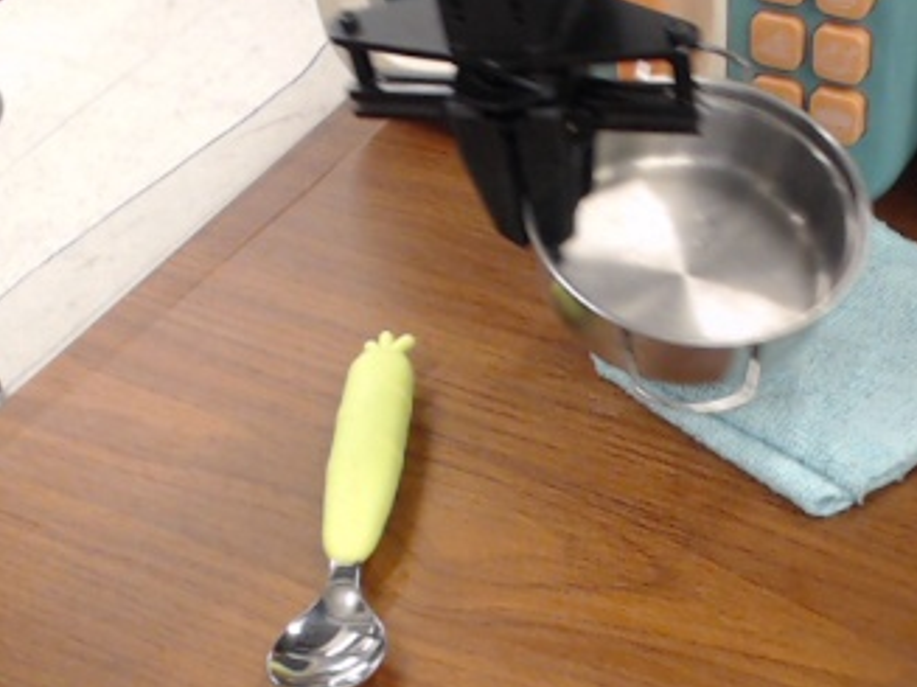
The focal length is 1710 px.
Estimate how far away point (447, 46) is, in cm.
45.3
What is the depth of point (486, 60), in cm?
44.7
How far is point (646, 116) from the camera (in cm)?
46.1
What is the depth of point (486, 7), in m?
0.436
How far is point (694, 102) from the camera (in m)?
0.454
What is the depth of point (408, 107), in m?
0.478
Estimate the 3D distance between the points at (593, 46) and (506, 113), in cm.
3.8
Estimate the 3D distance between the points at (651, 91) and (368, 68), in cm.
8.1
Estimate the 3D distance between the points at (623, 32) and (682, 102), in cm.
2.4
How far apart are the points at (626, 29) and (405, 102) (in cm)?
7.0
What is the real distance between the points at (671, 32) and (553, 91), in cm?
4.0
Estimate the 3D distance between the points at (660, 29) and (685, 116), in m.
0.024
